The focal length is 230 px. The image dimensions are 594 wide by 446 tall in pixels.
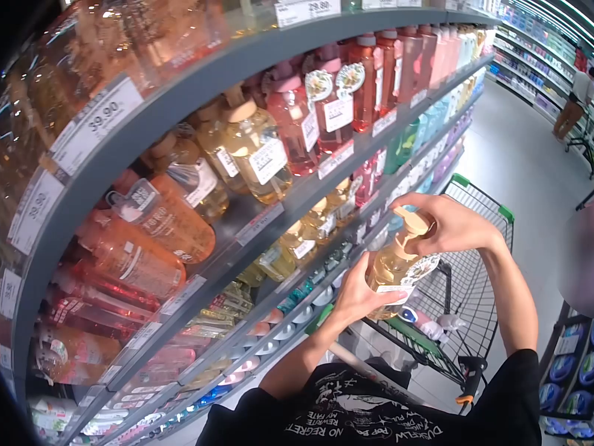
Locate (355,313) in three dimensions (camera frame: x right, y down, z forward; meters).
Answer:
(0.092, 0.146, 0.340)

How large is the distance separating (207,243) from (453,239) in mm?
396

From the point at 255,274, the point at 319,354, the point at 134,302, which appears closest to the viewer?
the point at 319,354

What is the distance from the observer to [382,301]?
0.33 meters

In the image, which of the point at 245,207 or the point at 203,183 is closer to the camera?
the point at 203,183

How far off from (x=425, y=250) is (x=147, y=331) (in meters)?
0.49

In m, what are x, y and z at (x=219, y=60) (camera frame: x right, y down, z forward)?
(-0.081, -0.160, 0.175)

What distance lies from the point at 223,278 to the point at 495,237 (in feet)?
1.42

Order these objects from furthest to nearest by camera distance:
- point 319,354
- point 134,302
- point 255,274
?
point 255,274 → point 134,302 → point 319,354

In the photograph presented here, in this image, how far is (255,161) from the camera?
1.074ft

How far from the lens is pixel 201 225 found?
376mm

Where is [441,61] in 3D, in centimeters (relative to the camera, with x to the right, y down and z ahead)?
(41.8, -49.6, 45.2)

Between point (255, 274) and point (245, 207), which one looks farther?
point (255, 274)

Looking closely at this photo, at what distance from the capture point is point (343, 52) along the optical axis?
0.34m

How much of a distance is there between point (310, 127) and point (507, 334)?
1.542 feet

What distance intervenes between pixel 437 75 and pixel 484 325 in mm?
833

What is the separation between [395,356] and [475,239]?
127.5 centimetres

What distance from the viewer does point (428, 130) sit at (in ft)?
2.46

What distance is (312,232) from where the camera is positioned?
0.60 metres

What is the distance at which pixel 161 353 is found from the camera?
0.47m

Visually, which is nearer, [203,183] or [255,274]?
[203,183]

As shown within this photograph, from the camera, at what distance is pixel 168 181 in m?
0.29

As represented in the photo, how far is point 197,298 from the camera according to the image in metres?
0.39
